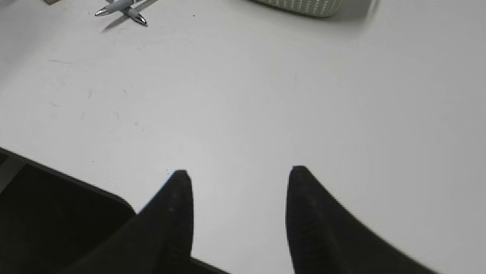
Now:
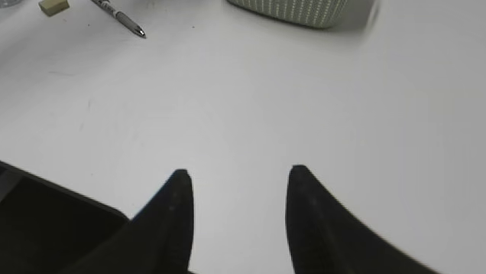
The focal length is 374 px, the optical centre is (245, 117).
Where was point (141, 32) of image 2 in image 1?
[143, 20]
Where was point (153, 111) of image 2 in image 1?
[154, 99]
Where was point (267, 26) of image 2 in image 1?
[268, 15]
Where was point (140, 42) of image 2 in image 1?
[141, 30]
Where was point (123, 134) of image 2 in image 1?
[124, 122]
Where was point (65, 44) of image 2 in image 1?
[65, 32]
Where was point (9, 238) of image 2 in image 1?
[11, 226]
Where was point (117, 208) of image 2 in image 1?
[118, 195]
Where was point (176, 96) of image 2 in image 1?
[177, 84]
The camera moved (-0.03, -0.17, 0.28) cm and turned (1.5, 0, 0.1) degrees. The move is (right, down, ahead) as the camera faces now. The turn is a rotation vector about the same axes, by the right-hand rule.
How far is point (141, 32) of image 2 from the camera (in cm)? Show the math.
Match in image 1: (143, 20)
Lens distortion: small
With the camera's turn undone = (143, 20) rotated by (-1.5, 0, -0.1) degrees = (143, 31)
Disparity in x = 143 - 141 = 2 px, too small to triangulate
Estimated depth ≈ 49.9 cm
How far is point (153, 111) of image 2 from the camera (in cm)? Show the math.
Match in image 1: (154, 99)
Lens distortion: small
With the camera's turn undone = (154, 99) rotated by (-1.5, 0, -0.1) degrees = (154, 109)
Disparity in y = 109 - 111 = -2 px, too small to triangulate
Estimated depth ≈ 42.6 cm
